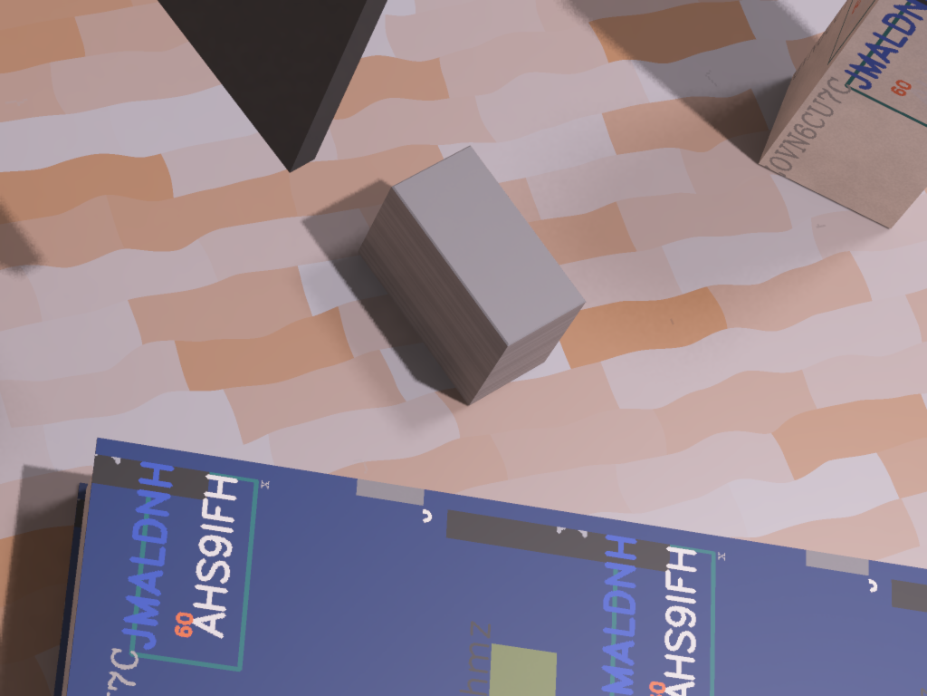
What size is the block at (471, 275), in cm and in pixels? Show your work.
Actual size ≈ 6.8 cm
Edges: (402, 180), (536, 366)
Size in pixels = √((536 − 402)² + (366 − 180)²) = 229 px
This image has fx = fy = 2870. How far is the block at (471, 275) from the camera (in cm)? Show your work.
Depth = focal length × actual size ÷ size in pixels = 2870 × 6.8 ÷ 229 = 85.2 cm
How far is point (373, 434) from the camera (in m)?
0.81
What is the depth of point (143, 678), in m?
0.73
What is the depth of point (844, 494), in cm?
84.6
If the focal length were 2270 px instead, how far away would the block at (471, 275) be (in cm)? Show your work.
Depth = focal length × actual size ÷ size in pixels = 2270 × 6.8 ÷ 229 = 67.4 cm
